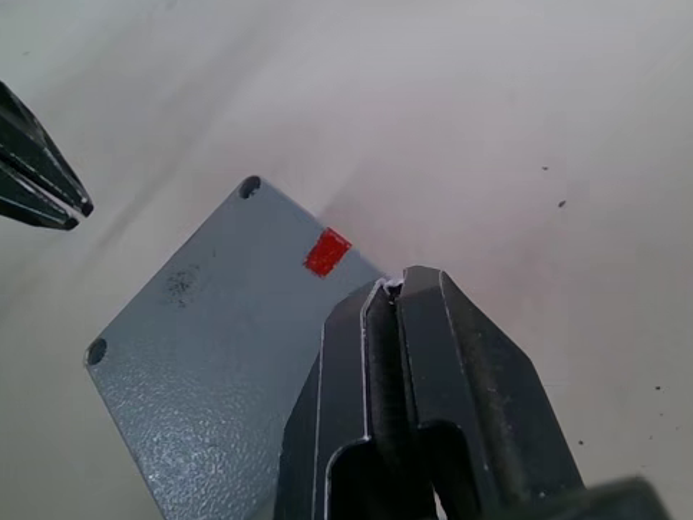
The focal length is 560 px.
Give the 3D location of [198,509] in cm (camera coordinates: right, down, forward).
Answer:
(-2.9, 4.9, 11.1)

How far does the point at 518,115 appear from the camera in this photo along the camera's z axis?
17.9 centimetres

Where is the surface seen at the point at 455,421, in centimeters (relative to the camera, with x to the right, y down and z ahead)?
(1.2, 1.8, 6.2)

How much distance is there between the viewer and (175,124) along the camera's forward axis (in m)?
0.27

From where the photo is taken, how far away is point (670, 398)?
0.400 feet

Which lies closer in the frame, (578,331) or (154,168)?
(578,331)

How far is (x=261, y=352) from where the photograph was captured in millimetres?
124

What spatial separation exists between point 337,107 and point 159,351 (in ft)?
0.37

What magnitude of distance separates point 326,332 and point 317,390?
0.053 feet

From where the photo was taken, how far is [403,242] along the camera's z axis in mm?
165

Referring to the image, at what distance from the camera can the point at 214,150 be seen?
242 millimetres

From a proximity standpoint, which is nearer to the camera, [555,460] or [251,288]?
[555,460]

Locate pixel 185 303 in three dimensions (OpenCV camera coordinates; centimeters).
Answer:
(-3.9, 1.1, 13.9)

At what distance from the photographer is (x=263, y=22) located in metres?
0.27

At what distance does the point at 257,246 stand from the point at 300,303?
2.2 centimetres

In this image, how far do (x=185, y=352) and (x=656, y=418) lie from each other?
107mm

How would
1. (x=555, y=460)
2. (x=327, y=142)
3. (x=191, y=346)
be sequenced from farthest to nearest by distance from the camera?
(x=327, y=142), (x=191, y=346), (x=555, y=460)

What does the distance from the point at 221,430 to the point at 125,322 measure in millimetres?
42

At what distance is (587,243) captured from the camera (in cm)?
14.8

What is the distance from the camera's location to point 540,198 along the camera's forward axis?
0.524 feet

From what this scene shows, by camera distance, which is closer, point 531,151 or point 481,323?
point 481,323

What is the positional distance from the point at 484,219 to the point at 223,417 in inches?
3.53

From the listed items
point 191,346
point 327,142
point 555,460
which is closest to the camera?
point 555,460
